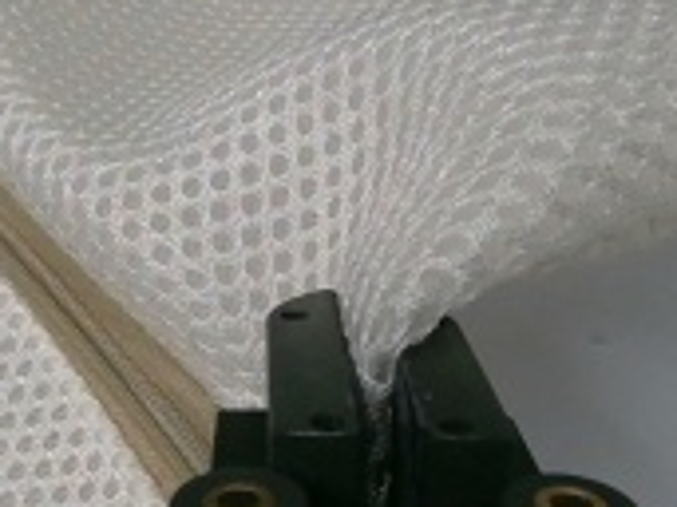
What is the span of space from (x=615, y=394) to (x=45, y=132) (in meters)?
0.112

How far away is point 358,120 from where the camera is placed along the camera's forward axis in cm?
11.1

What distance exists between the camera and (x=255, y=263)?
108mm

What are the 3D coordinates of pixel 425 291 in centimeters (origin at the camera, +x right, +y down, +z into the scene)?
(0.9, 0.4, 9.5)

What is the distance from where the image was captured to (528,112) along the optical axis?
10.0 cm

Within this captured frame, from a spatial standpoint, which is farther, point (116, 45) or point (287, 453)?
point (116, 45)

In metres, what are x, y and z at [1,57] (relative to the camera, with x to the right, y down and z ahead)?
(-0.057, -0.033, 0.145)

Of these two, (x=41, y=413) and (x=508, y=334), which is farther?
(x=508, y=334)

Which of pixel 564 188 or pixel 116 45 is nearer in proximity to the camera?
pixel 564 188

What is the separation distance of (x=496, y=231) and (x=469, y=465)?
30 mm

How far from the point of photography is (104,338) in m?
0.121

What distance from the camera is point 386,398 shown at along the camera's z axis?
0.092 m

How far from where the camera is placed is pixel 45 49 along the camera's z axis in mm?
155

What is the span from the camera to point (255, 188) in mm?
111

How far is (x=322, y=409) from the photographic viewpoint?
0.079m

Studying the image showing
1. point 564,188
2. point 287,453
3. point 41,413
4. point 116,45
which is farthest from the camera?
point 116,45

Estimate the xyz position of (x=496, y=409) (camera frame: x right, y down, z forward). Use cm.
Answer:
(1.5, 1.5, 8.0)

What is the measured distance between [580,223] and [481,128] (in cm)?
1.6

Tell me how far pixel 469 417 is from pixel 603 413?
94mm

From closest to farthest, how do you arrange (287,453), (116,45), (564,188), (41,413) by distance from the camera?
1. (287,453)
2. (564,188)
3. (41,413)
4. (116,45)

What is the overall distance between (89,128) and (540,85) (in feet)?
0.224

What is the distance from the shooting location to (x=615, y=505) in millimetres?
68
